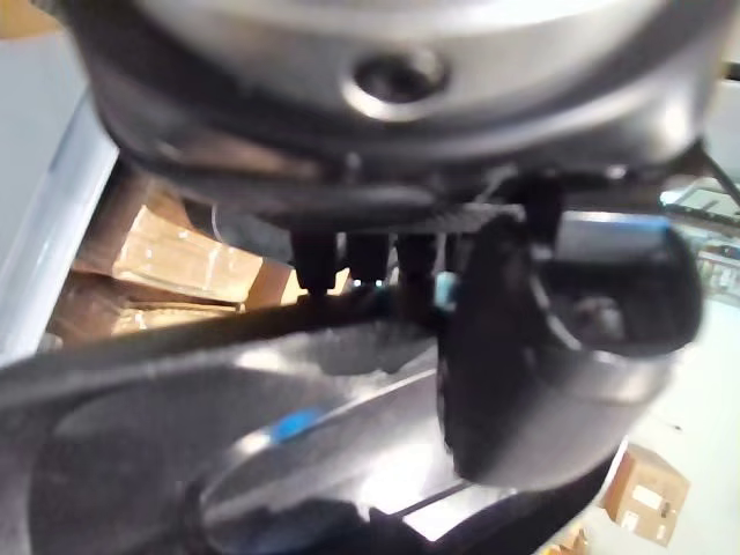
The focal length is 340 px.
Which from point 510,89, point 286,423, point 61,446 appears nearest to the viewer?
point 510,89

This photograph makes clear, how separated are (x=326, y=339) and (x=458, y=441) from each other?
4.0 centimetres

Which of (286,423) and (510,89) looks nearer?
(510,89)

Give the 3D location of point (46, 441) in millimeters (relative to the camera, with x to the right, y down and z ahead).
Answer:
(-65, 28, 65)

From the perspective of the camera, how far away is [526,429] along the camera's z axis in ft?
0.218

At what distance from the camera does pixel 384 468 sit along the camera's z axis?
11.6 cm

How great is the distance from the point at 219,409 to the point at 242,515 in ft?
0.119

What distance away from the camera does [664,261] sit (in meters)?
0.061

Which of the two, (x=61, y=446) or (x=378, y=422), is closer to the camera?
(x=61, y=446)

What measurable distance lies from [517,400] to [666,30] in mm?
56

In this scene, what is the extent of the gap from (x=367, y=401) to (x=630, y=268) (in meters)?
0.072

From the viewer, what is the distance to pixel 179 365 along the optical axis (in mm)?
71

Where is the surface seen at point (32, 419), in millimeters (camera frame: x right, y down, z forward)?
(-65, 23, 62)

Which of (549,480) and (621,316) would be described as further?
(549,480)

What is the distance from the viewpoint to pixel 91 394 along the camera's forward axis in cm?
6.6

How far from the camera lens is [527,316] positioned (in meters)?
0.057

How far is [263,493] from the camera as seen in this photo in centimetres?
9.5

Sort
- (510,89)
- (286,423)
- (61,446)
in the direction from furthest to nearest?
(286,423) → (61,446) → (510,89)

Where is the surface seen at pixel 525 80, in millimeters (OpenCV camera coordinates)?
(17, -26, 42)

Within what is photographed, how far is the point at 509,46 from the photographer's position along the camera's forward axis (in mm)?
41

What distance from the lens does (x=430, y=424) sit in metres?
0.117
